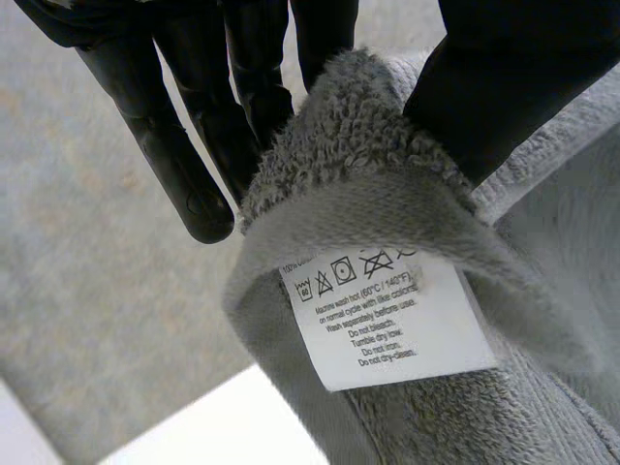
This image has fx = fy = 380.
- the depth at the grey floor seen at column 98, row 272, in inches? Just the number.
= 25.1
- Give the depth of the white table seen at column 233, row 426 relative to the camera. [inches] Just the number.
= 23.0
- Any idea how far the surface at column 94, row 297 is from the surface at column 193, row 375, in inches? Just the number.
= 8.8
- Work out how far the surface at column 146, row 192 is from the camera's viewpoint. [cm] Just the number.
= 65.5
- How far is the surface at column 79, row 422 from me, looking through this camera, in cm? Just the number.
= 64.1
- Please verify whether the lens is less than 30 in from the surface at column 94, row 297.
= Yep
